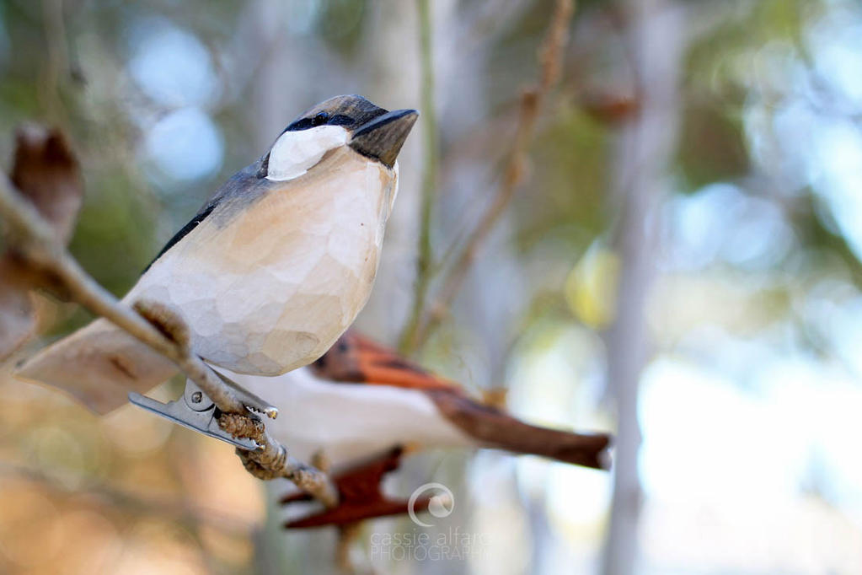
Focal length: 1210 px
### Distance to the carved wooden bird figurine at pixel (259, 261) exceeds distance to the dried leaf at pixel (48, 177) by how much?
4.0 cm

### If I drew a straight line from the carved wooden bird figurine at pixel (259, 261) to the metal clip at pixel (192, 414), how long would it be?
4.4 cm

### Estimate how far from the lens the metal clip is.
31.1 cm

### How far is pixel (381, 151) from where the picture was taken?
31.1 cm

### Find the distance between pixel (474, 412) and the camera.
39.6 cm

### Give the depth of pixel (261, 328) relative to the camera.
30.4 cm

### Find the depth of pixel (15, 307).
25.8 cm

